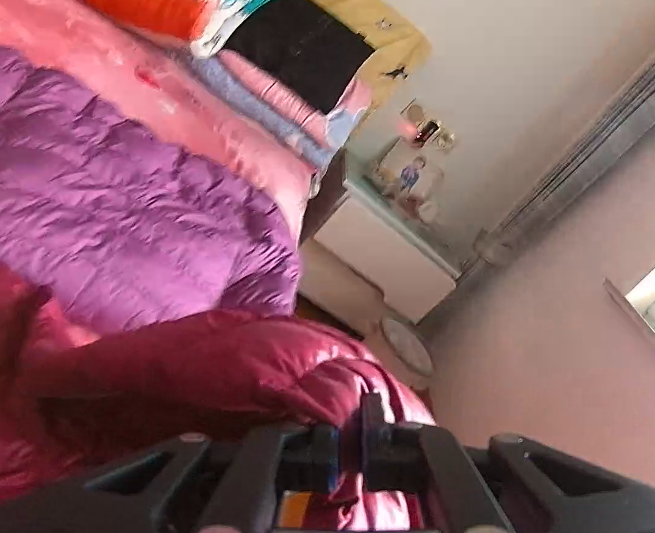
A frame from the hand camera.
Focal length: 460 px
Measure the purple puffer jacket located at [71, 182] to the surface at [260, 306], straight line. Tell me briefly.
22.4 cm
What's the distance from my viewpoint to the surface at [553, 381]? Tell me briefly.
About 113.4 cm.
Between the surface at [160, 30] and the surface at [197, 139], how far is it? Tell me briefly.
Estimated: 40.5 cm.
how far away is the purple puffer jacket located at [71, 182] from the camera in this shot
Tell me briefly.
I'd estimate 36.9 cm.
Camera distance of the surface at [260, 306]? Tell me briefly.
I'd say 45.6 cm.
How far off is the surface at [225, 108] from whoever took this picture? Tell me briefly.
109.4 cm or so.
